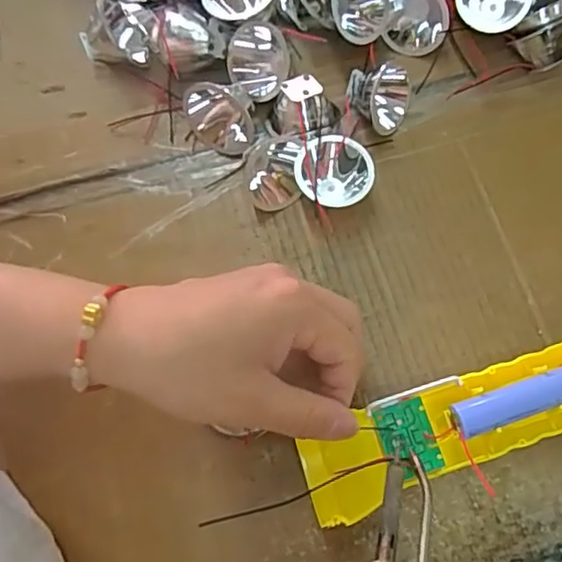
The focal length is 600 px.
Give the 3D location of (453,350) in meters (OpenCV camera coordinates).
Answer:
(0.094, 0.037, 0.312)

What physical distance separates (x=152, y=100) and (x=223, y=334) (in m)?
0.186

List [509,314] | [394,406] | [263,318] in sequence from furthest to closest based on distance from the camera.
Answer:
1. [509,314]
2. [394,406]
3. [263,318]

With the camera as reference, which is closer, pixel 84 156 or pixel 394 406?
pixel 394 406

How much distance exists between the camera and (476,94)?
1.179 feet

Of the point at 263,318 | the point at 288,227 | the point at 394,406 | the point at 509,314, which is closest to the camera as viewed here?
the point at 263,318

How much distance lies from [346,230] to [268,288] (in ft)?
0.357

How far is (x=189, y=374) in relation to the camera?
0.798ft

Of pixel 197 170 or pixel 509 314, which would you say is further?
pixel 197 170

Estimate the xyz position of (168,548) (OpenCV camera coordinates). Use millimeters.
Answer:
(-51, 128, 300)

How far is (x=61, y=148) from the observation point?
35.8 cm

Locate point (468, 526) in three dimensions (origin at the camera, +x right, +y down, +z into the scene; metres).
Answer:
(0.093, 0.120, 0.284)

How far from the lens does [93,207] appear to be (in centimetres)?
35.9

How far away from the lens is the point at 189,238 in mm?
351

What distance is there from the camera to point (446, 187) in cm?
34.5

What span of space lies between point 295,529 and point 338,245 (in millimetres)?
152

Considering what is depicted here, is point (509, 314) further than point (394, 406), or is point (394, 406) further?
point (509, 314)

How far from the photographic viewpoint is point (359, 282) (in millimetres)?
334

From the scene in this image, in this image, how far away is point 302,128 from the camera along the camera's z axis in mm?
333

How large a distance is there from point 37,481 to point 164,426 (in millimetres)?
64

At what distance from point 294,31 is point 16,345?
24.3 cm

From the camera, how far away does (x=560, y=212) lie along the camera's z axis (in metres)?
0.330

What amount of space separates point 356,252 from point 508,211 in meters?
0.092
